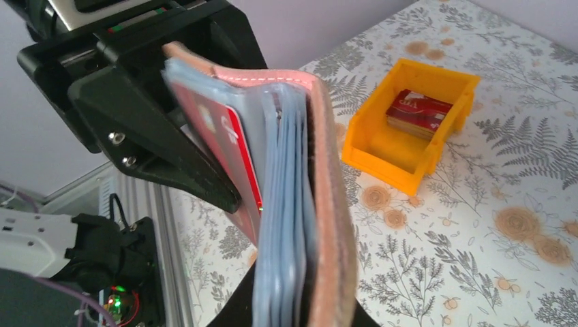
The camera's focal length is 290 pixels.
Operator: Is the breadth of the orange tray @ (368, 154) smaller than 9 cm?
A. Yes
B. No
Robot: B
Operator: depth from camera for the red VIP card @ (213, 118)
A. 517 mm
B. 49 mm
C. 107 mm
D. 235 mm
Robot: C
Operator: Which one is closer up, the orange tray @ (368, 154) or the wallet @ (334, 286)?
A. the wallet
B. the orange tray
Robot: A
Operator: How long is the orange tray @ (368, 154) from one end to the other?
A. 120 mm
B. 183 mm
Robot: B
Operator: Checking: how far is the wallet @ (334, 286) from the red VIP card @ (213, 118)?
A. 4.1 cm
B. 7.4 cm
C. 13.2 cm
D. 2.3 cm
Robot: B
